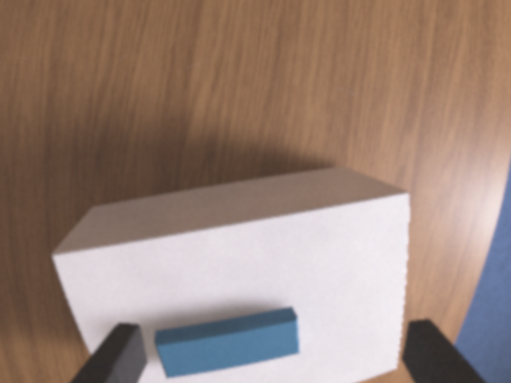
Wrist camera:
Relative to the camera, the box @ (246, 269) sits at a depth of 16.3 centimetres.
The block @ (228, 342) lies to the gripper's left.
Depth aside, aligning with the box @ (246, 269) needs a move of 1.2 centimetres to the left and 0.4 centimetres up.
